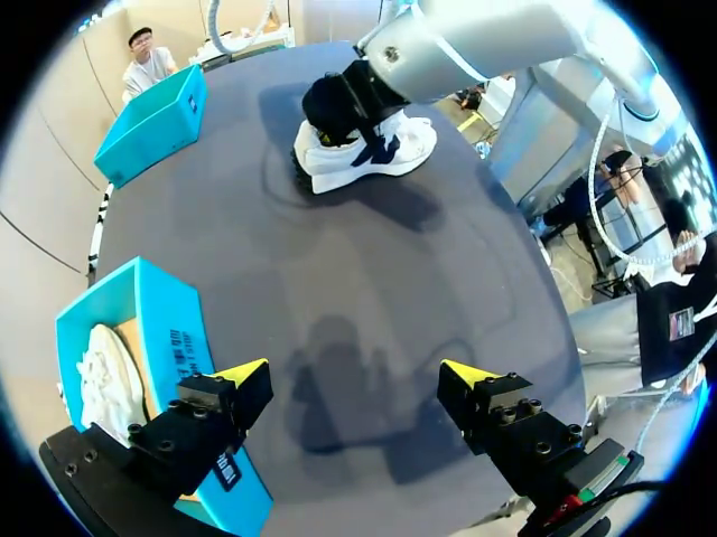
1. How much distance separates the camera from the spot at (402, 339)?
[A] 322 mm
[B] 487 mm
A
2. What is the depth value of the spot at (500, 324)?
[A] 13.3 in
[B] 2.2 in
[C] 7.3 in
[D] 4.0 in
A
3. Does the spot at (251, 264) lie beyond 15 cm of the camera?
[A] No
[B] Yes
B
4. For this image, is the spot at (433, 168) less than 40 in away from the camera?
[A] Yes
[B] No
A
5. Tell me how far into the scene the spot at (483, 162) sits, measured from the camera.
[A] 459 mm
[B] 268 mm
A
